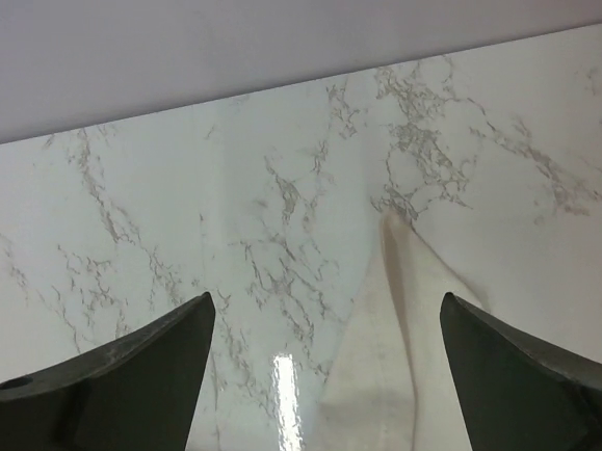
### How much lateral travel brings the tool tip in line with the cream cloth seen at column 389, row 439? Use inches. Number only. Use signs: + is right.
1.6

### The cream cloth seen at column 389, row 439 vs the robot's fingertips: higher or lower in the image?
lower

